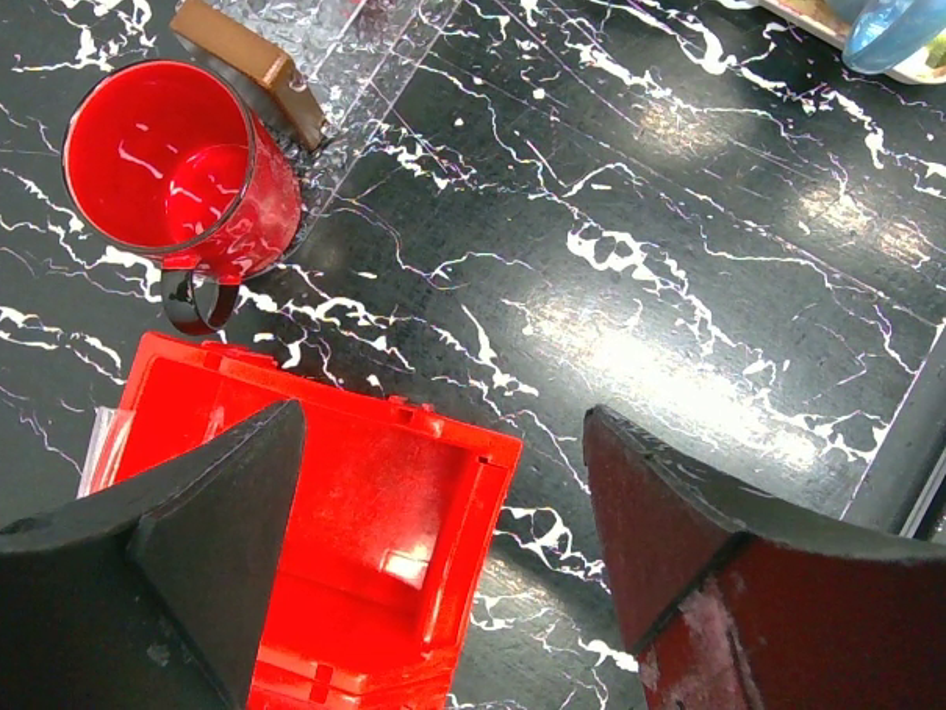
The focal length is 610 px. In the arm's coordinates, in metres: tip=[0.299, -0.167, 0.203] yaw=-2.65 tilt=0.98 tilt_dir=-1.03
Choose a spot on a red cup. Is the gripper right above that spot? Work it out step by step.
Red cup: at (175, 171)
Spot straight below the gripper: (463, 414)
Offset right in the image ≈ -0.159 m
Offset up in the image ≈ 0.131 m
Image right, in the arm's axes = (cos(yaw), sin(yaw)) = (cos(-2.65), sin(-2.65)) = (-0.882, -0.472)
Image up, in the arm's axes = (-sin(yaw), cos(yaw)) = (0.472, -0.882)
Move = offset right * image right + offset up * image up = -0.159 * (-0.882, -0.472) + 0.131 * (0.472, -0.882) = (0.202, -0.040) m
New position = tip + move = (0.299, -0.167) + (0.202, -0.040) = (0.501, -0.207) m
Length of the move = sqrt(0.202^2 + (-0.040)^2) = 0.206 m
Lined up (within 0.02 m)? 0.206 >= 0.02, so no
